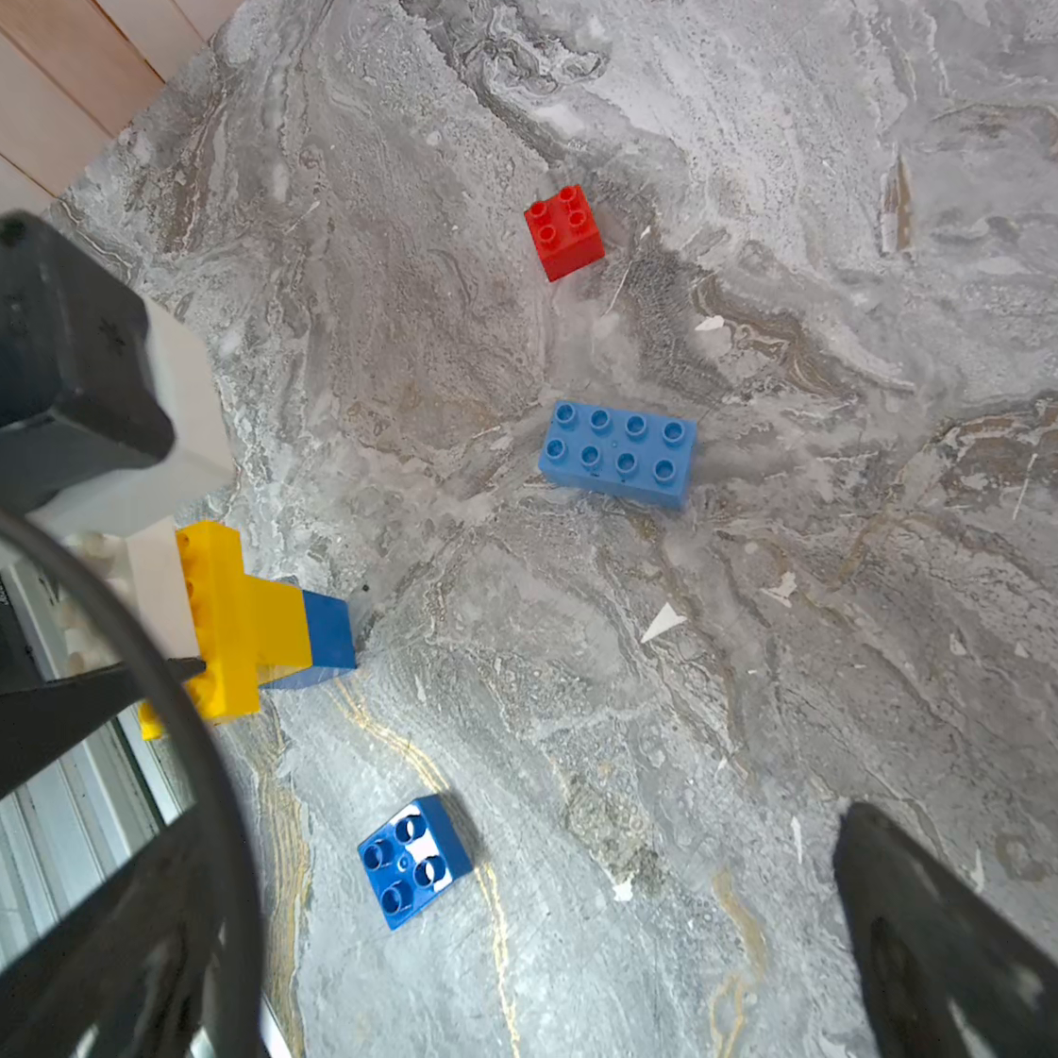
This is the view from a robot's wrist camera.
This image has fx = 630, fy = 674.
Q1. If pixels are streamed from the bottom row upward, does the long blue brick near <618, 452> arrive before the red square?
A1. yes

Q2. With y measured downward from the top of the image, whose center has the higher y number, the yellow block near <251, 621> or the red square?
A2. the yellow block

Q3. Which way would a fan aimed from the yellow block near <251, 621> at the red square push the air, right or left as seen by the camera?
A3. right

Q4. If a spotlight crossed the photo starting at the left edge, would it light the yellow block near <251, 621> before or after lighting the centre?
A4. before

